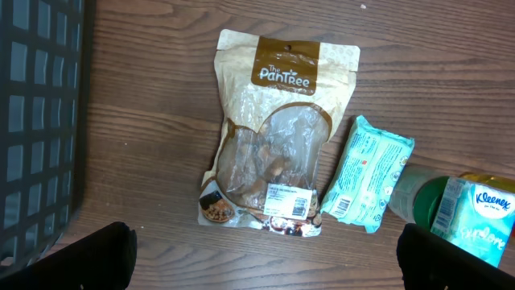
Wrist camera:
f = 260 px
(1) Could you tell me the width of the white barcode label at (x=288, y=200) (meters)? Leave out the unit.
Solution: 0.048
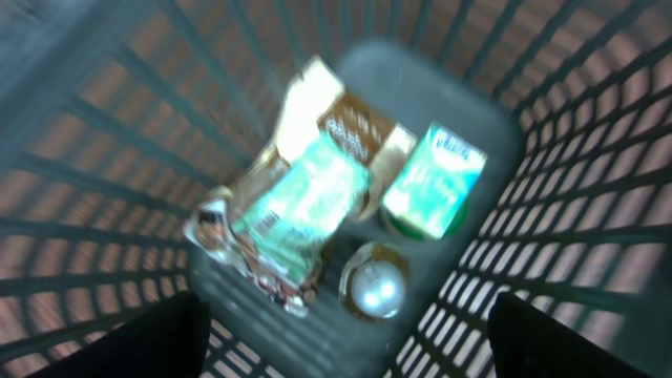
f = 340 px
(2) Could you tell me the width of the teal packet at (x=427, y=192) (meters)? Leave out the unit.
Solution: 0.050
